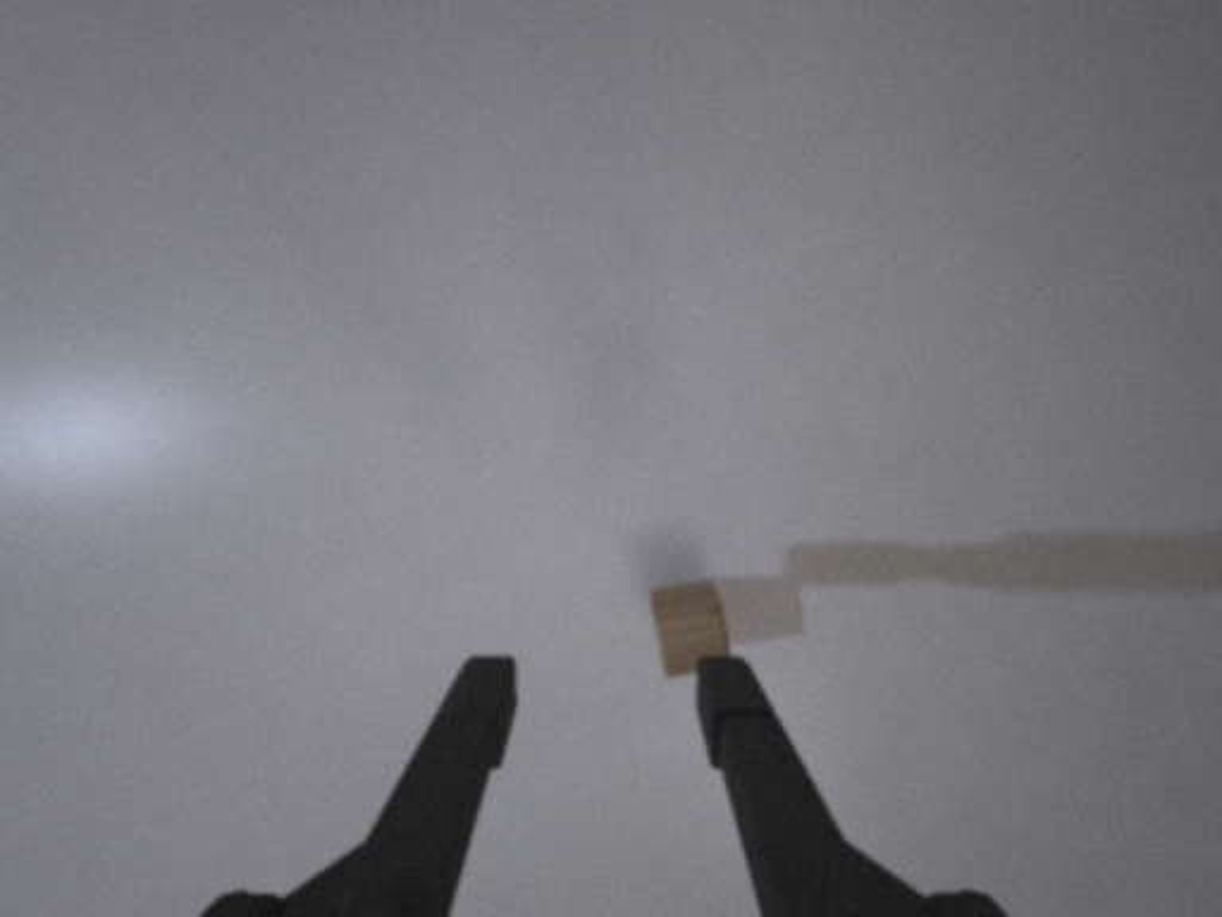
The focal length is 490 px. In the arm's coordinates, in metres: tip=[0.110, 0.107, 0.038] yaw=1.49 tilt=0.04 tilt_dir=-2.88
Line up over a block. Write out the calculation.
Block: at (688, 626)
Spot straight below the gripper: (609, 572)
Gap right in the picture ≈ 0.023 m
Gap up in the picture ≈ -0.007 m
Picture right, in the arm's axes = (cos(yaw), sin(yaw)) = (cos(1.49), sin(1.49)) = (0.081, 0.997)
Picture up, in the arm's axes = (-sin(yaw), cos(yaw)) = (-0.997, 0.081)
Move = gap right × picture right + gap up × picture up = 0.023 × (0.081, 0.997) + (-0.007) × (-0.997, 0.081) = (0.009, 0.022) m
New position = tip + move = (0.110, 0.107) + (0.009, 0.022) = (0.119, 0.129) m
Distance to move = √(0.009² + 0.022²) = 0.024 m
Lined up before moving (within 0.02 m)? 0.024 ≥ 0.02, so no
